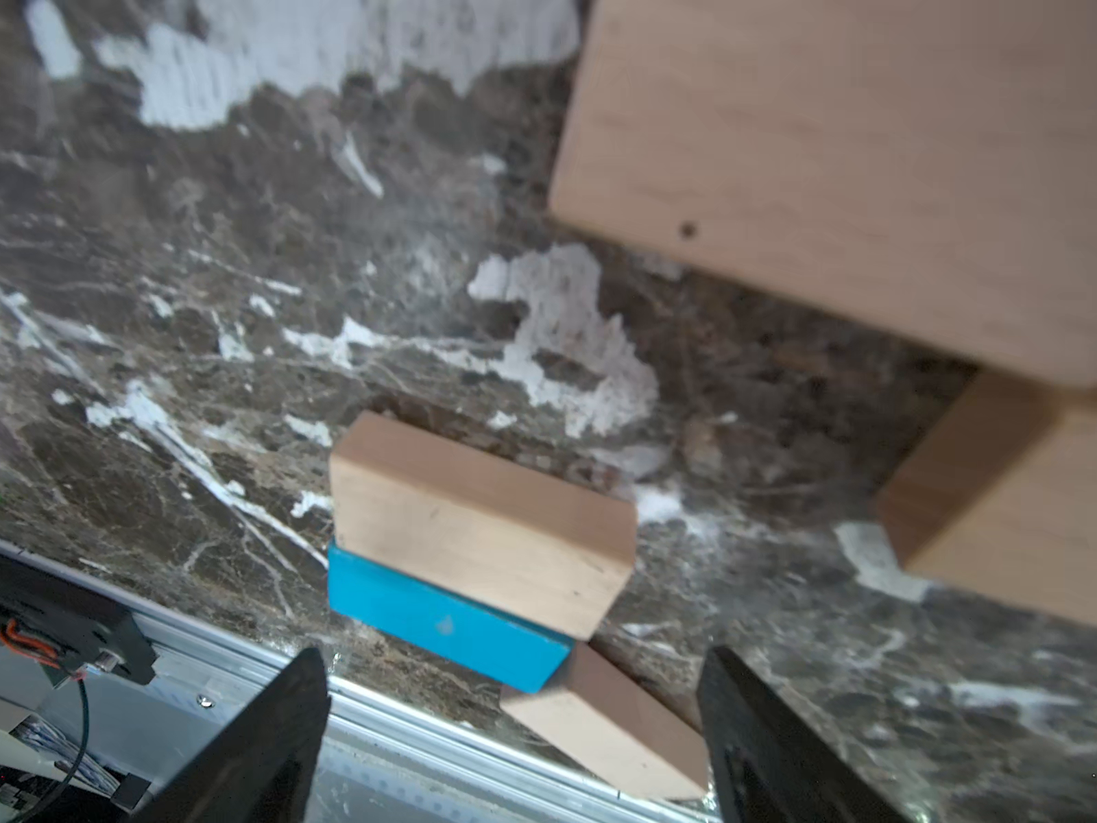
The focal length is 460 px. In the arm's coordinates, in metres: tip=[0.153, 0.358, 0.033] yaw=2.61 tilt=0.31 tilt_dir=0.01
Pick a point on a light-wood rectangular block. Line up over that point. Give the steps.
Light-wood rectangular block: at (1026, 507)
Spot straight below the gripper: (527, 626)
Offset right in the image ≈ 0.062 m
Offset up in the image ≈ 0.056 m
Image right, in the arm's axes = (cos(yaw), sin(yaw)) = (cos(2.61), sin(2.61)) = (-0.862, 0.507)
Image up, in the arm's axes = (-sin(yaw), cos(yaw)) = (-0.507, -0.862)
Move = offset right · image right + offset up · image up = 0.062 · (-0.862, 0.507) + 0.056 · (-0.507, -0.862) = (-0.082, -0.017) m
New position = tip + move = (0.153, 0.358) + (-0.082, -0.017) = (0.071, 0.341) m
Distance to move = √((-0.082)² + (-0.017)²) = 0.084 m
Lined up before moving (within 0.02 m)? 0.084 ≥ 0.02, so no
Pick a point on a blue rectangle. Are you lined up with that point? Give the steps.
Blue rectangle: at (482, 638)
Spot straight below the gripper: (527, 626)
Offset right in the image ≈ -0.011 m
Offset up in the image ≈ -0.010 m
Image right, in the arm's axes = (cos(yaw), sin(yaw)) = (cos(2.61), sin(2.61)) = (-0.862, 0.507)
Image up, in the arm's axes = (-sin(yaw), cos(yaw)) = (-0.507, -0.862)
Move = offset right · image right + offset up · image up = -0.011 · (-0.862, 0.507) + (-0.010) · (-0.507, -0.862) = (0.015, 0.003) m
New position = tip + move = (0.153, 0.358) + (0.015, 0.003) = (0.168, 0.361) m
Distance to move = √(0.015² + 0.003²) = 0.015 m
Lined up (within 0.02 m)? 0.015 < 0.02, so yes
